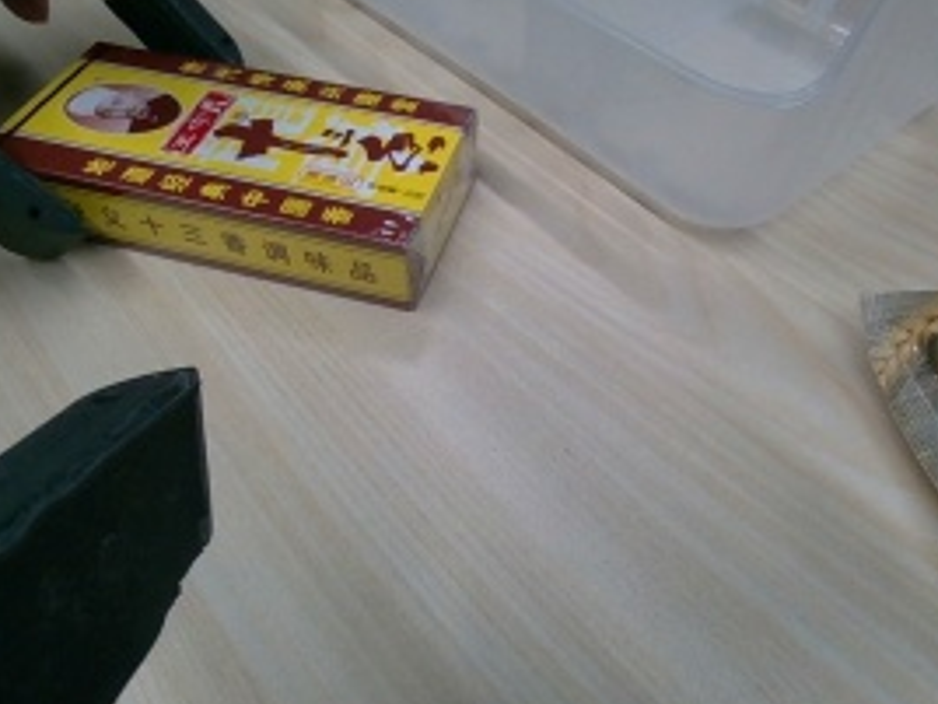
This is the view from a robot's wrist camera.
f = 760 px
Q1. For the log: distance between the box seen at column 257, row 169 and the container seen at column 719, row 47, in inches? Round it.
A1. 7

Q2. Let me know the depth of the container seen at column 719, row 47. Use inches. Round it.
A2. 11

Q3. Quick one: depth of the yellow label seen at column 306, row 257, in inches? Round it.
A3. 7

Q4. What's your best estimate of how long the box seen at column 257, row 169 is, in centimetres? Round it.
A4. 12

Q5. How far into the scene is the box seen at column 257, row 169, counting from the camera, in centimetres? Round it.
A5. 19

